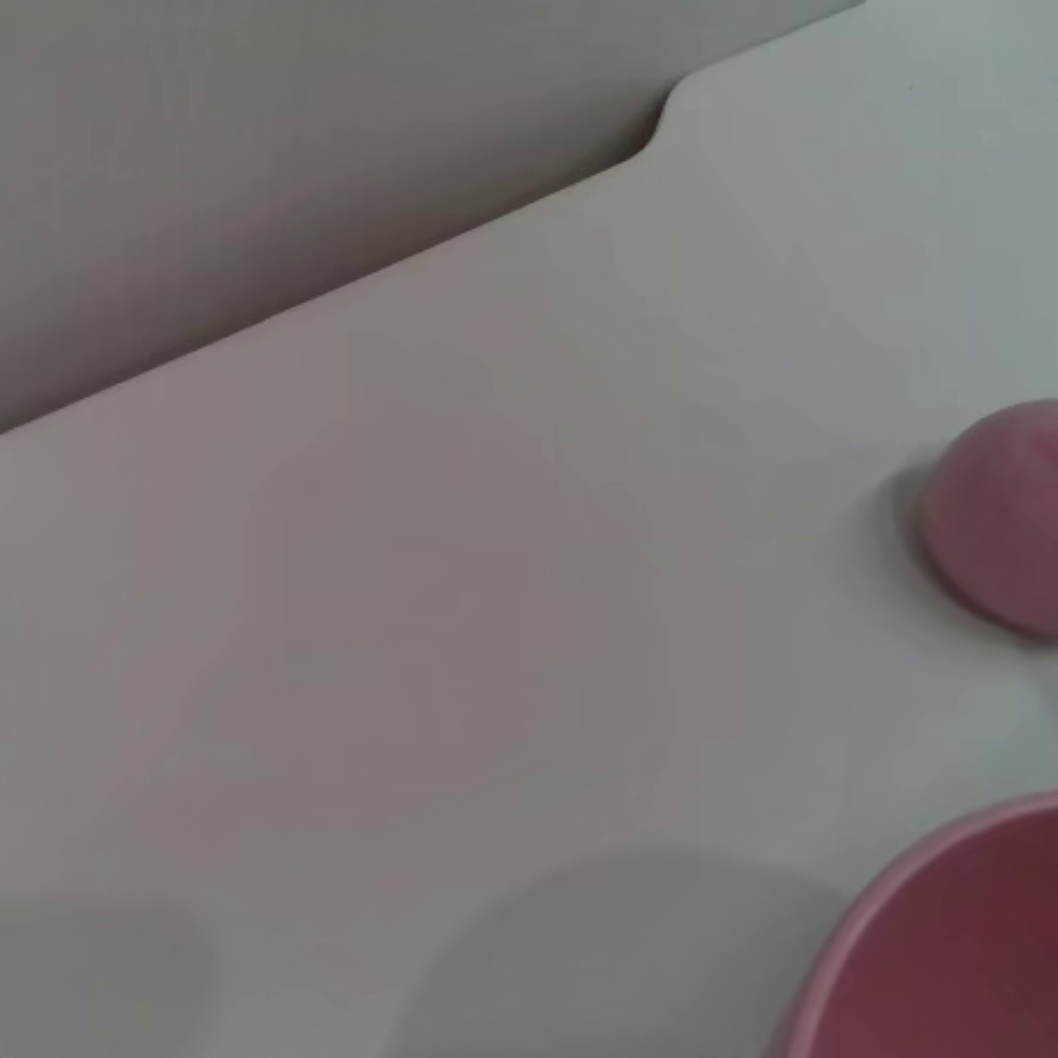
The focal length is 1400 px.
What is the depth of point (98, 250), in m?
0.378
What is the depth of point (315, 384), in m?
0.396
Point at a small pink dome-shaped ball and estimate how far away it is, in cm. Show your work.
Position in the image: (1024, 495)
Edges: (1021, 405), (1021, 629)
Size in pixels = 629 − 405 = 224 px
Actual size ≈ 6.0 cm
Depth = focal length × actual size ÷ size in pixels = 1400 × 6.0 ÷ 224 = 37.5 cm
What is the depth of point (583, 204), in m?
0.461
